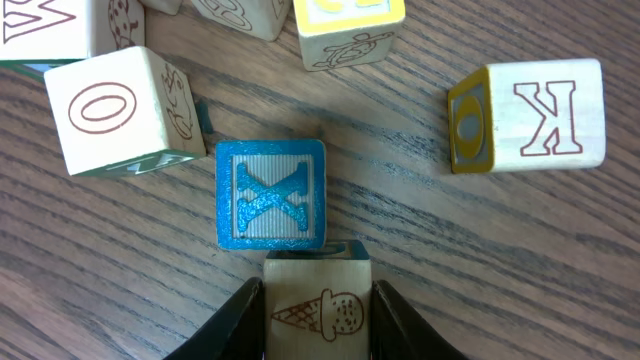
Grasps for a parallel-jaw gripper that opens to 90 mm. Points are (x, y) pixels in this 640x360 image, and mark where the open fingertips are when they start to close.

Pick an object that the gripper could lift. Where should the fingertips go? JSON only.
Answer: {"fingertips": [[432, 212], [570, 48]]}

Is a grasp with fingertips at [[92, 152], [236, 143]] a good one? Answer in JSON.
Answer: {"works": false, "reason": "finger_hits_object"}

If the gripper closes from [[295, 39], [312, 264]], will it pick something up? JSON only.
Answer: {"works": false, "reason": "blocked"}

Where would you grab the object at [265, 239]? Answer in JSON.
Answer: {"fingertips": [[208, 191], [356, 190]]}

